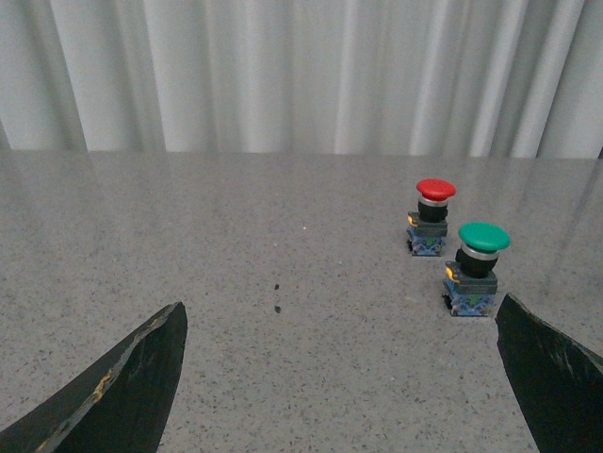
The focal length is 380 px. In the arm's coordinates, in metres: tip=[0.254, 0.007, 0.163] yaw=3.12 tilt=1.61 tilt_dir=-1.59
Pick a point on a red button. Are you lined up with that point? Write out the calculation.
Red button: pixel (433, 216)
Going straight down, the gripper lands: below the picture
Offset right in the picture ≈ 0.129 m
Offset up in the picture ≈ 0.264 m
Picture right, in the arm's axes = (cos(yaw), sin(yaw)) = (cos(3.12), sin(3.12)) = (-1.000, 0.022)
Picture up, in the arm's axes = (-sin(yaw), cos(yaw)) = (-0.022, -1.000)
Move = offset right × picture right + offset up × picture up = 0.129 × (-1.000, 0.022) + 0.264 × (-0.022, -1.000) = (-0.135, -0.261) m
Target = tip + move = (0.254, 0.007) + (-0.135, -0.261) = (0.119, -0.254) m
Length of the move = √((-0.135)² + (-0.261)²) = 0.294 m
Lined up (within 0.02 m)? 0.294 ≥ 0.02, so no
